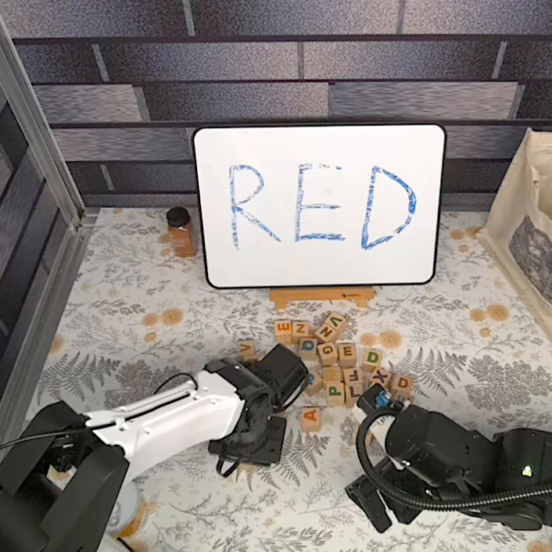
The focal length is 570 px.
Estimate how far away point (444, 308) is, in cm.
107.6
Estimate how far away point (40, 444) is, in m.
0.464
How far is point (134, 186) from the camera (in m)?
1.235
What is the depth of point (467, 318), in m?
1.060
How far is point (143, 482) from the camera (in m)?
0.869
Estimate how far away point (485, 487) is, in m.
0.542
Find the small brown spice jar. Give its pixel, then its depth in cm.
(181, 233), 110.3 cm
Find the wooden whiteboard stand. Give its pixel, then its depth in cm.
(281, 295), 104.3 cm
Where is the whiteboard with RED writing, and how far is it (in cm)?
(281, 206), 97.9 cm
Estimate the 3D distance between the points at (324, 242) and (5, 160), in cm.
58.7
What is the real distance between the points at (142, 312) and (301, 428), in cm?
38.4
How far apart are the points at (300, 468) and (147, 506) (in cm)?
23.5
